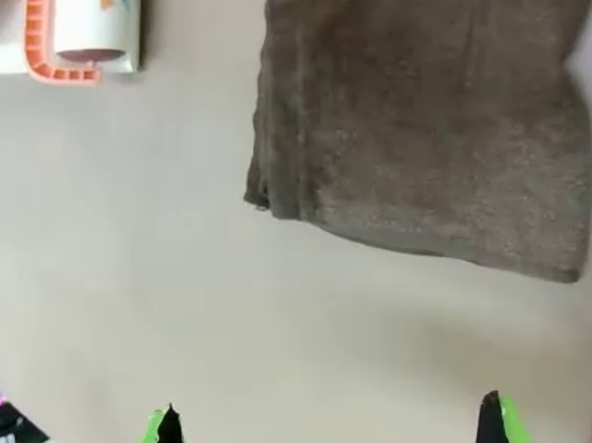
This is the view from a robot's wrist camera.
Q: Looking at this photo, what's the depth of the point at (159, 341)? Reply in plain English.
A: Seen from the camera, the point at (159, 341) lies at a depth of 34.3 centimetres.
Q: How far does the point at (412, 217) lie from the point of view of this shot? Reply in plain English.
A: In this image, the depth of the point at (412, 217) is roughly 22.2 centimetres.
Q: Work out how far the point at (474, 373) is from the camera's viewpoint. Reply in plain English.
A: The z-distance from the camera to the point at (474, 373) is 22.4 centimetres.
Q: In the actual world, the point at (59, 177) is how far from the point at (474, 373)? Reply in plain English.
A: In the real scene, the point at (59, 177) and the point at (474, 373) are separated by 32.5 centimetres, point to point.
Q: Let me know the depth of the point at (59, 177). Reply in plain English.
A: In this image, the depth of the point at (59, 177) is roughly 39.2 centimetres.
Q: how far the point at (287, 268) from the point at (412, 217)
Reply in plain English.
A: The actual distance between the point at (287, 268) and the point at (412, 217) is close to 7.9 centimetres.
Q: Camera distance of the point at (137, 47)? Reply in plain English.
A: Seen from the camera, the point at (137, 47) lies at a depth of 31.1 centimetres.
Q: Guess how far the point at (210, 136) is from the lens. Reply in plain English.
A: The picture puts the point at (210, 136) at a depth of 29.5 centimetres.
